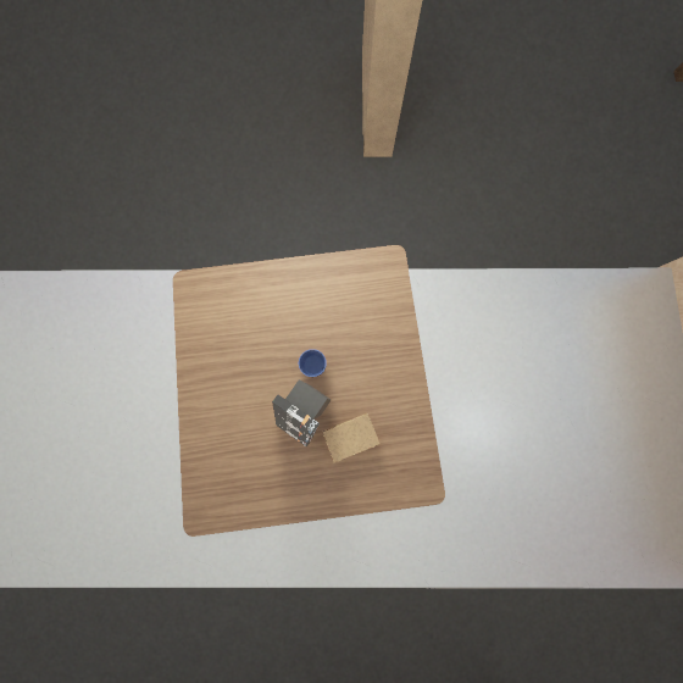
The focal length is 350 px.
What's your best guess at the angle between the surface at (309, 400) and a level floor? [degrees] 0°
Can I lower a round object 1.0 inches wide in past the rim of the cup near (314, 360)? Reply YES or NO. YES
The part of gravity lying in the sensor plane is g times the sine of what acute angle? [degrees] 10°
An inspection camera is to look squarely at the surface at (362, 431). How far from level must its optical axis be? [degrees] 90°
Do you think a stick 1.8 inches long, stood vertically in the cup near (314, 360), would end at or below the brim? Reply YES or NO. NO
